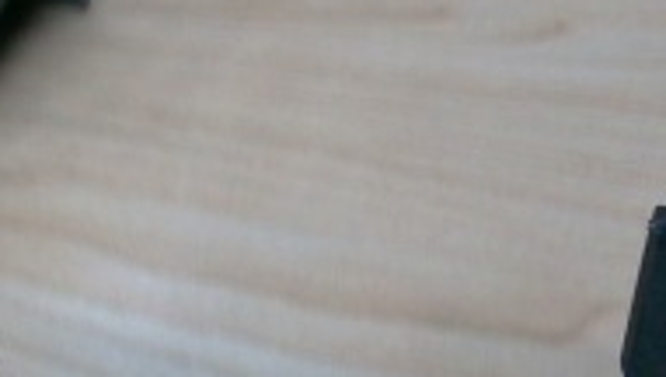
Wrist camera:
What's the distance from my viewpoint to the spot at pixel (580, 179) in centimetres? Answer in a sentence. The depth is 18.4 cm.
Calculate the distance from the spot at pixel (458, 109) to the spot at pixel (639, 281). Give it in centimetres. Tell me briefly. Straight line: 11.4 cm.
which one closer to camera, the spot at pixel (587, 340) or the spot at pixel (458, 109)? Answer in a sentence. The spot at pixel (587, 340) is nearer the lens.
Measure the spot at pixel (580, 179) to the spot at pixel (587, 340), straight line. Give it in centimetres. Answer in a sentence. They're about 4.4 cm apart.
